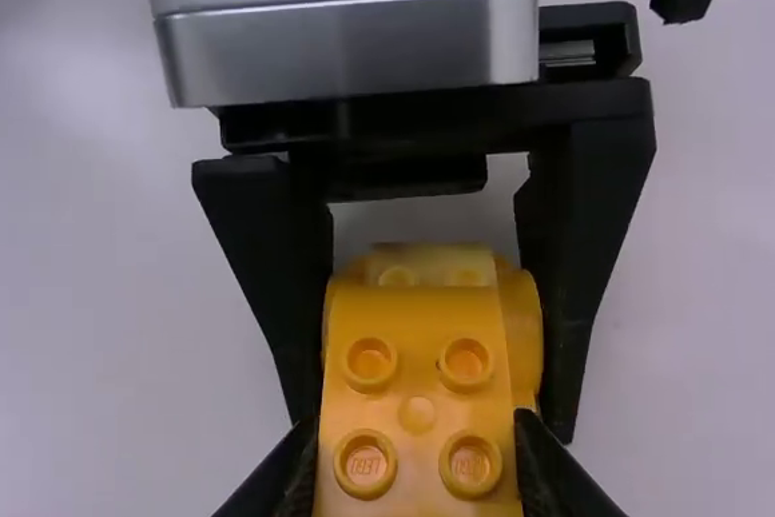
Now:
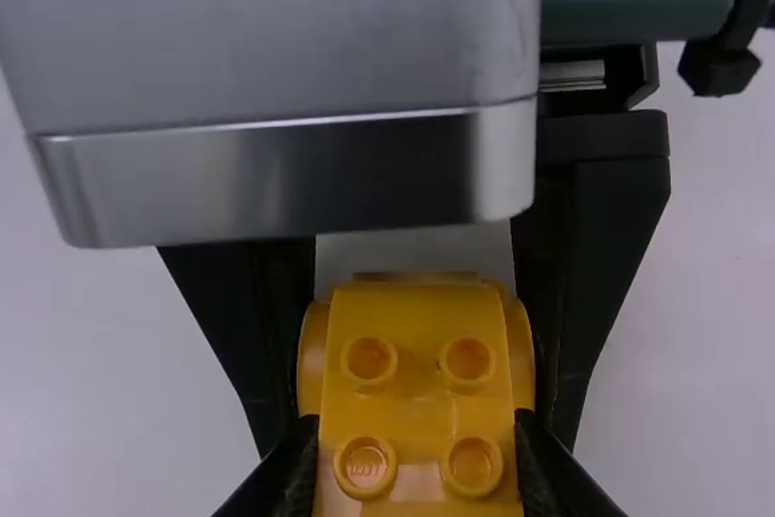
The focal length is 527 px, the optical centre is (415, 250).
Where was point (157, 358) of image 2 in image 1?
[188, 340]
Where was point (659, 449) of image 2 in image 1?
[665, 425]
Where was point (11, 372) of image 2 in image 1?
[48, 351]
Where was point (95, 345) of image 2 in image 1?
[129, 327]
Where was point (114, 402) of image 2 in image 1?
[147, 380]
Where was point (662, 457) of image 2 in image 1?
[668, 433]
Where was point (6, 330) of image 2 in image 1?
[43, 313]
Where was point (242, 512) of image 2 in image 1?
on the gripper
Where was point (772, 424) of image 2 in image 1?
[769, 403]
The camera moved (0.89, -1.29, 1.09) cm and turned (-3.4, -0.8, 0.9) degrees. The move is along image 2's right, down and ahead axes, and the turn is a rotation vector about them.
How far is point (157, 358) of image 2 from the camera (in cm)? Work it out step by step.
In image 1: (188, 340)
Lens distortion: small
Corrected for the turn = (188, 340) rotated by (3.4, 0.8, -0.9) degrees = (200, 311)
Shift in y = 311 - 358 = -47 px
Pixels from centre = 311 - 250 = 61 px
Depth = (focal length * move down - pixels from centre * move ahead) / shift = (527 * (-1.29) - 61 * 1.09) / (-47) = (-679.83 - 66.49) / (-47) = -746.32 / (-47) = 15.9 cm
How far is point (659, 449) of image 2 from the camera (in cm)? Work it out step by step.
In image 1: (665, 425)
Lens distortion: small
Corrected for the turn = (665, 425) rotated by (3.4, 0.8, -0.9) degrees = (672, 388)
Shift in y = 388 - 449 = -61 px
Pixels from centre = 388 - 250 = 138 px
Depth = (focal length * move down - pixels from centre * move ahead) / shift = (527 * (-1.29) - 138 * 1.09) / (-61) = (-679.83 - 150.42) / (-61) = -830.25 / (-61) = 13.6 cm
